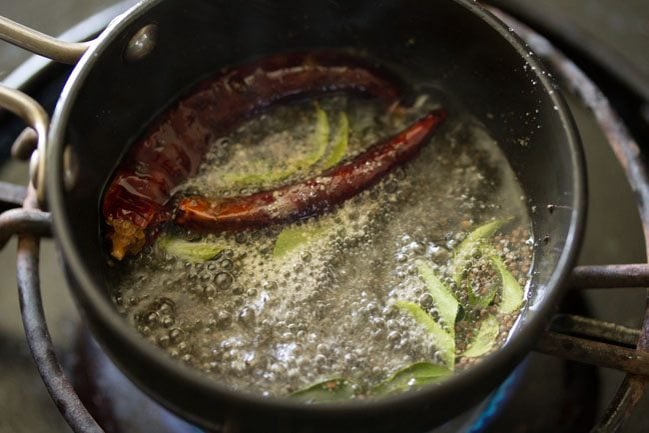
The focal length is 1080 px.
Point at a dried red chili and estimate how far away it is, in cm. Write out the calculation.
Pixel: (214, 122)
Edge pixels: (102, 206), (343, 54)
Apparent span = √((343 − 102)² + (206 − 54)²) = 285 px
True span ≈ 6.5 cm
Depth = focal length × true span / apparent span = 1080 × 6.5 / 285 = 24.6 cm
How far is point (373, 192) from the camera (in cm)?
23.9
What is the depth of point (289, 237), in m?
0.229
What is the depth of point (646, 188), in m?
0.234
